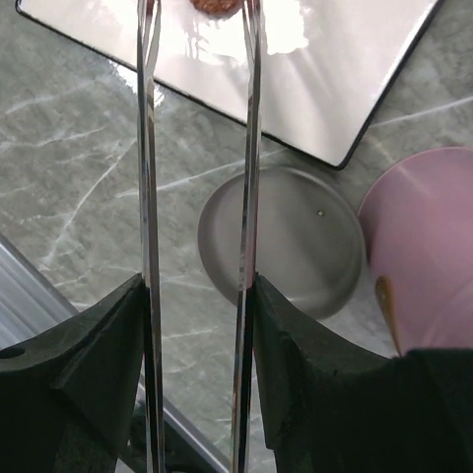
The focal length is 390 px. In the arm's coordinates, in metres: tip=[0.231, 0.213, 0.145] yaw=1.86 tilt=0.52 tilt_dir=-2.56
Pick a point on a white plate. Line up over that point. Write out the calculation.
White plate: at (335, 51)
Spot straight below the gripper: (237, 192)
Error right in the image ≈ 0.055 m
Error up in the image ≈ 0.088 m
Image right, in the arm's axes = (cos(yaw), sin(yaw)) = (cos(1.86), sin(1.86)) = (-0.285, 0.958)
Image up, in the arm's axes = (-sin(yaw), cos(yaw)) = (-0.958, -0.285)
Move = error right × image right + error up × image up = 0.055 × (-0.285, 0.958) + 0.088 × (-0.958, -0.285) = (-0.100, 0.028) m
New position = tip + move = (0.231, 0.213) + (-0.100, 0.028) = (0.131, 0.241) m
Distance to move = √((-0.100)² + 0.028²) = 0.104 m
Lined up before moving (within 0.02 m)? 0.104 ≥ 0.02, so no
